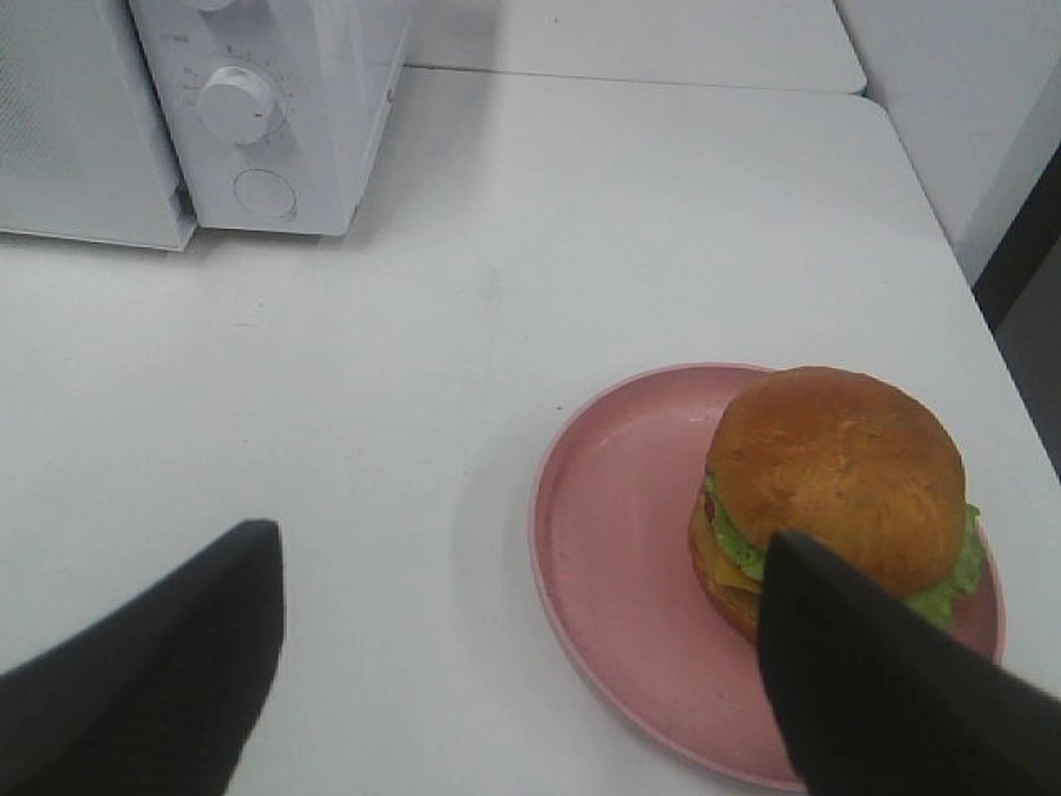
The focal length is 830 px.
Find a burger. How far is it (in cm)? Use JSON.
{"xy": [836, 490], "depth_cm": 31.1}
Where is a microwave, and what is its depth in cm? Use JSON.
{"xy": [274, 82], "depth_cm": 43.7}
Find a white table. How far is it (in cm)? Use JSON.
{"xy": [547, 247], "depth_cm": 54.4}
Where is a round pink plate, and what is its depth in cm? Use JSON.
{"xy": [614, 564], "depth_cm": 38.6}
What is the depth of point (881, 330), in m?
0.51
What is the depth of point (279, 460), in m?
0.42
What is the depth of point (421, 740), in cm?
33.5
